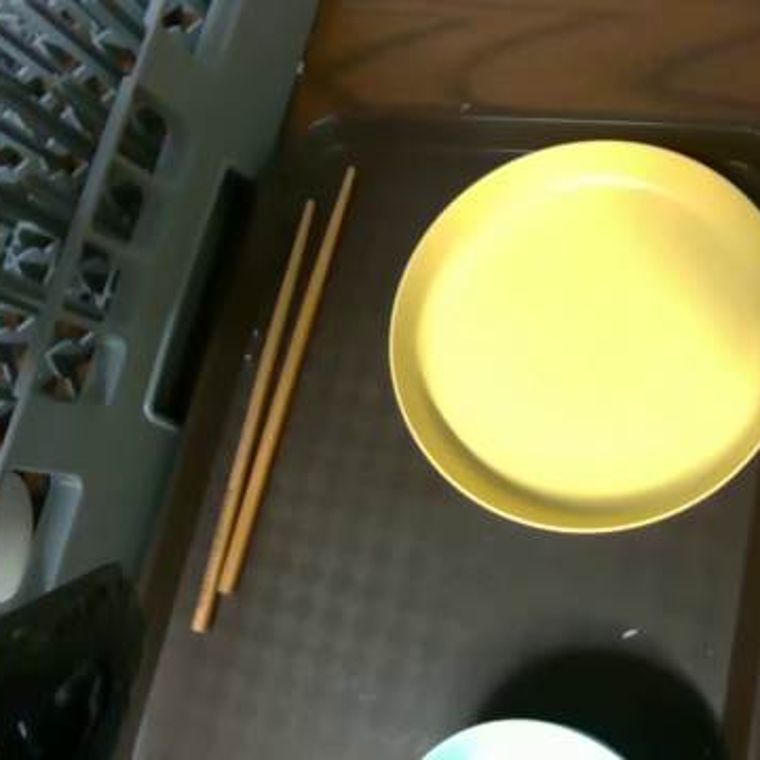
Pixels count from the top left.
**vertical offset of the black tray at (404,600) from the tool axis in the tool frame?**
160 mm down.

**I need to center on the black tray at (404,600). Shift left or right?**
Left.

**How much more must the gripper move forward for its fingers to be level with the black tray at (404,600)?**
179 mm.

